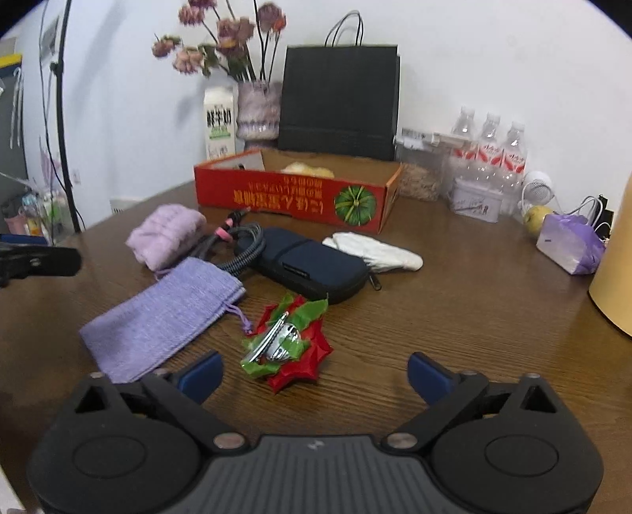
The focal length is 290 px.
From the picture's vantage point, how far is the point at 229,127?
600 mm

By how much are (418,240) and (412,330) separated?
0.198 metres

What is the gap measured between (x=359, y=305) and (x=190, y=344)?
0.148 meters

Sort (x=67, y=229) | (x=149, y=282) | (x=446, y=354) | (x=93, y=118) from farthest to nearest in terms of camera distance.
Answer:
(x=67, y=229) → (x=93, y=118) → (x=149, y=282) → (x=446, y=354)

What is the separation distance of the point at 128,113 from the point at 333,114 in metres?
0.892

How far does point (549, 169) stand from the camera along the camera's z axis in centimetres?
49.8

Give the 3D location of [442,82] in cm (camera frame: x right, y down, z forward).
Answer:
(28.3, -45.9, 50.6)

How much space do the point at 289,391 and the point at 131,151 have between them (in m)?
1.203

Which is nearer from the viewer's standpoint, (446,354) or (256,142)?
(446,354)

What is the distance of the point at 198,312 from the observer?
0.748 ft

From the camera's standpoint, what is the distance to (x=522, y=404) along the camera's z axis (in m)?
0.063

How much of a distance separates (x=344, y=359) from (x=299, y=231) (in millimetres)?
231

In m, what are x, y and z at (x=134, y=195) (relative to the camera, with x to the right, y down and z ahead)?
(-0.781, -0.379, 1.032)

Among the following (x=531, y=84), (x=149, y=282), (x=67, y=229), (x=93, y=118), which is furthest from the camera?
(x=67, y=229)

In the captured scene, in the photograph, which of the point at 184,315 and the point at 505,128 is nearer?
the point at 184,315

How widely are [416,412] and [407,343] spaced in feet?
0.218

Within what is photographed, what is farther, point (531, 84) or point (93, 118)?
point (93, 118)

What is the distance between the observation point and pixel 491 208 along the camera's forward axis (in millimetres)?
496

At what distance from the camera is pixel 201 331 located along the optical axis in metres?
0.218

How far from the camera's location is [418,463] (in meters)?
0.048

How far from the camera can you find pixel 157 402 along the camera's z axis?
2.71 inches

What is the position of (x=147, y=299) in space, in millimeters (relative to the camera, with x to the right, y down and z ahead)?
(-160, 14, 243)

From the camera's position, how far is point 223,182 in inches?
17.30
